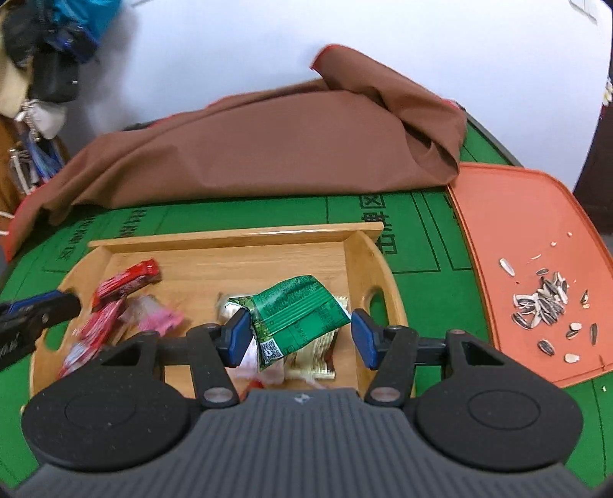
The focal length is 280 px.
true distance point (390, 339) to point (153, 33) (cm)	97.5
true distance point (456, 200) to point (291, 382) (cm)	30.4
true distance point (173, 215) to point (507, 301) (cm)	42.4
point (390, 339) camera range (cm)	9.8
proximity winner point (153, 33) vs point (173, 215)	point (173, 215)
